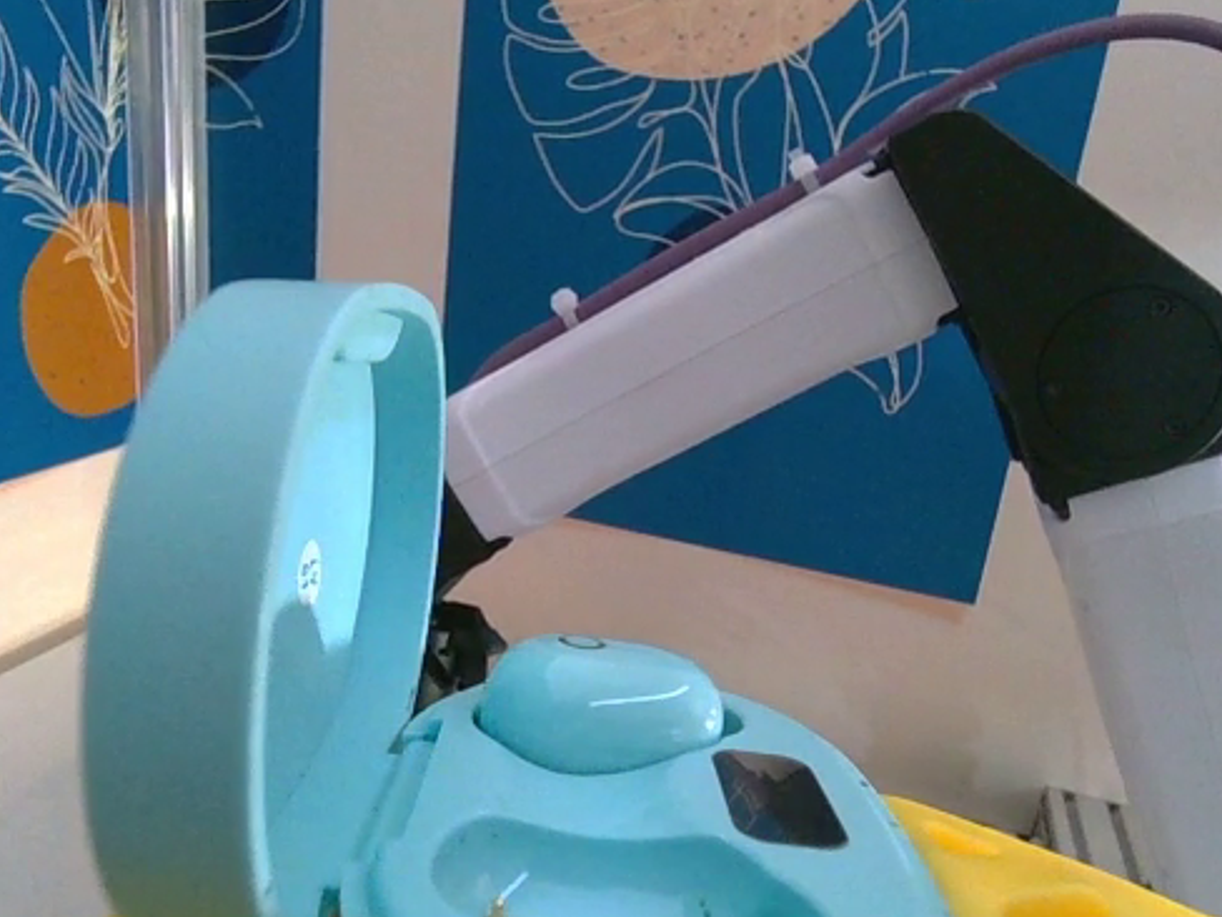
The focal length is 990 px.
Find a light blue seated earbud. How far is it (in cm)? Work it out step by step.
Location: (607, 700)
Edges: (483, 696), (722, 720)
Apparent size = √((722 − 483)² + (720 − 696)²) = 240 px
Actual size ≈ 2.3 cm
Depth = focal length × actual size / apparent size = 990 × 2.3 / 240 = 9.5 cm
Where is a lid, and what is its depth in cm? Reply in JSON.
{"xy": [241, 647], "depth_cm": 6.0}
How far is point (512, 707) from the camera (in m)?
0.092
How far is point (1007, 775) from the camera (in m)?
0.708
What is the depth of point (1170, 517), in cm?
29.7
